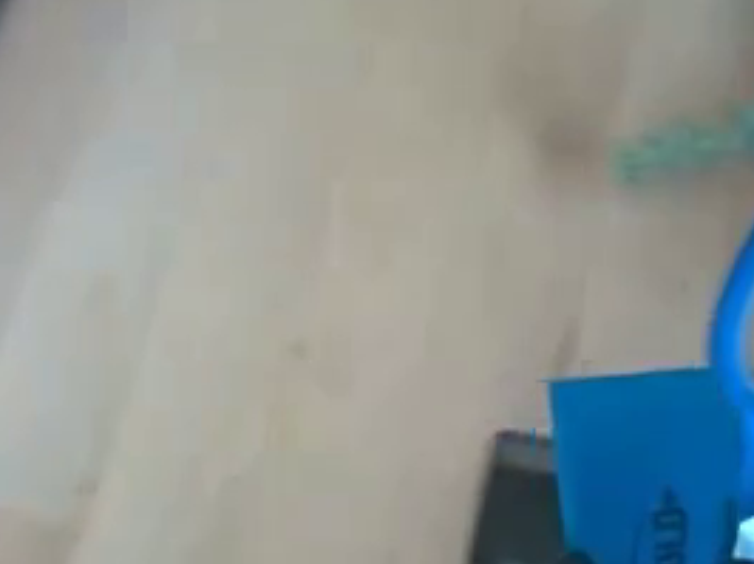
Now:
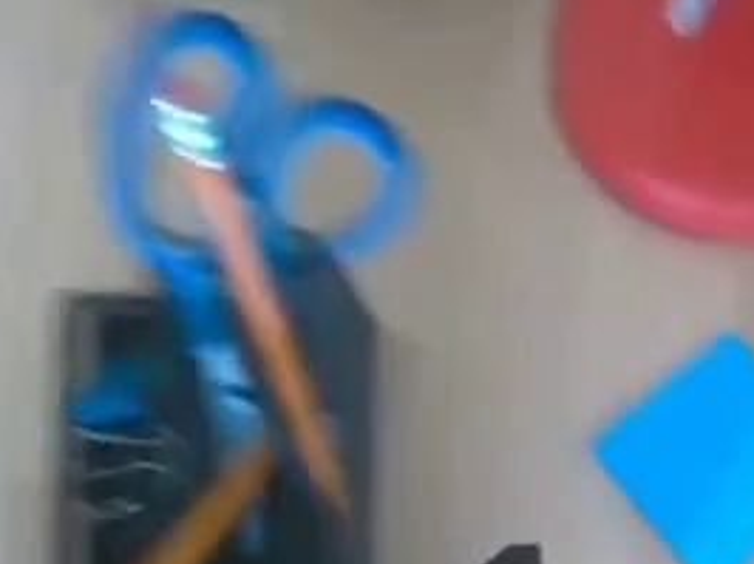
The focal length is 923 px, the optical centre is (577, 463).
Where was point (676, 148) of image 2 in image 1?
out of view
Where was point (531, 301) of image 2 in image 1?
out of view
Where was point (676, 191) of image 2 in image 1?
out of view
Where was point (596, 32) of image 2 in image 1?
out of view
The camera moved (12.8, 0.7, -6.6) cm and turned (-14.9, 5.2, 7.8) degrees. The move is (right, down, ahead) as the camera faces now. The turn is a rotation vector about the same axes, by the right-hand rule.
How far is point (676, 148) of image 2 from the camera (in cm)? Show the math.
Match in image 1: out of view, so can't triangulate
Depth ≈ 36.5 cm
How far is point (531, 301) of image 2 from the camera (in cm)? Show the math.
Match in image 1: out of view, so can't triangulate
Depth ≈ 37.8 cm
